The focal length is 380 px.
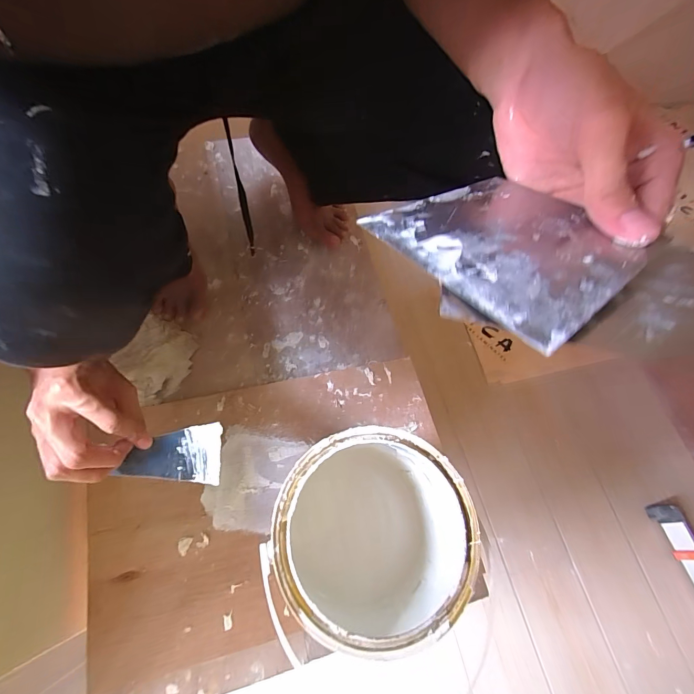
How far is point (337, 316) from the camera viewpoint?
0.61 meters

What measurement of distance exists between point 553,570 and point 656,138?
1189 mm

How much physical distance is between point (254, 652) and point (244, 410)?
27.9 cm

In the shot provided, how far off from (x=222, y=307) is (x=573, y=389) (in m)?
1.11

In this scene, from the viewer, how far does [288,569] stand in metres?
0.28

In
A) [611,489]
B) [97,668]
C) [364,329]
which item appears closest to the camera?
[97,668]

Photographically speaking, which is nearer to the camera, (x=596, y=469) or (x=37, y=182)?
(x=37, y=182)

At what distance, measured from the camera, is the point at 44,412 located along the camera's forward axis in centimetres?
28.4

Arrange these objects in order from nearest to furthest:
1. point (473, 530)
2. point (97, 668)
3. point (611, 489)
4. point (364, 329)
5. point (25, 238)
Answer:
point (25, 238) → point (473, 530) → point (97, 668) → point (364, 329) → point (611, 489)

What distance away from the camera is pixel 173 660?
39.9 centimetres

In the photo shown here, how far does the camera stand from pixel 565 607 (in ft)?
3.26

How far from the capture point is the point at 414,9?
313 mm

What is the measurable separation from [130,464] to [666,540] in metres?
1.37

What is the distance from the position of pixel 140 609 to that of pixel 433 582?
325mm

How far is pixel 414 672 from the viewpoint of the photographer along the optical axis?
0.94 metres

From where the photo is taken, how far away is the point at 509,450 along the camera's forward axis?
3.887ft

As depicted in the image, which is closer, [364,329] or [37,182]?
[37,182]

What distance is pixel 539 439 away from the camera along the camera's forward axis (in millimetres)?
1183

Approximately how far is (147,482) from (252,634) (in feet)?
0.69

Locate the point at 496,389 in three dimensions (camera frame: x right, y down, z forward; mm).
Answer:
(499, 143, 1260)

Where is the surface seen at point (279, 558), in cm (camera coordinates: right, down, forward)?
(-5.2, 15.9, 28.0)

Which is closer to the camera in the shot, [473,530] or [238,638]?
[473,530]

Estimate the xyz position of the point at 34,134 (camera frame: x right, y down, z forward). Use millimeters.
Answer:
(-166, -113, 200)
